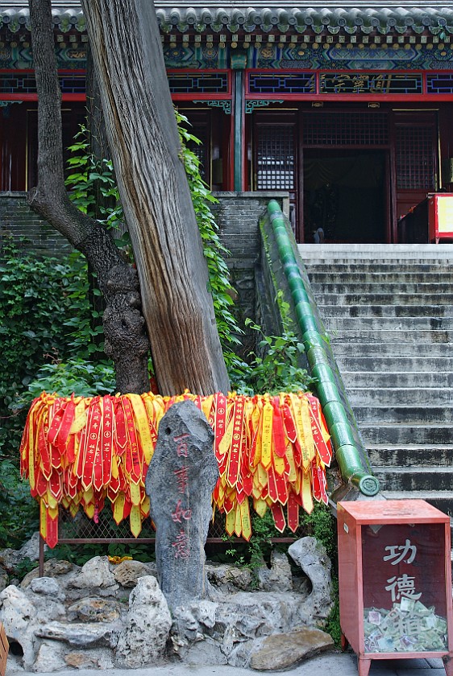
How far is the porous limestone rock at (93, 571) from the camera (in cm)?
441.8
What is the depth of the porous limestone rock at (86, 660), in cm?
384.0
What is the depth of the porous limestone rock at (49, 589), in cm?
432.0
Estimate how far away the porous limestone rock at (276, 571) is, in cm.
452.0
